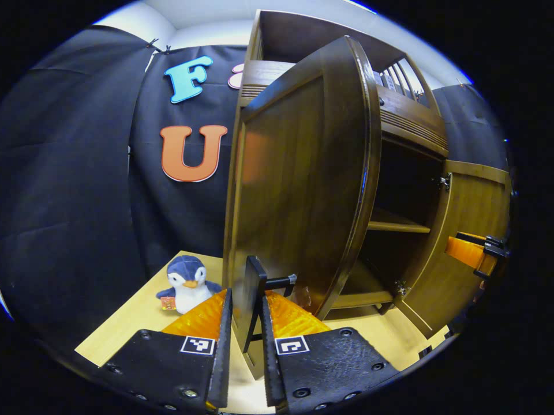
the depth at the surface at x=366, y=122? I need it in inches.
3.4 in
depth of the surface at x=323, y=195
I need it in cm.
12.9 cm
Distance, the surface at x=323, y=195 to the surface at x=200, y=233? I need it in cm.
79.0 cm
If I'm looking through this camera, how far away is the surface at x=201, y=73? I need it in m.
0.629 m
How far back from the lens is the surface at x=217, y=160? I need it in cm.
74.7 cm
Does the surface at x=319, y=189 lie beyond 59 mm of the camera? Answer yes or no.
Yes
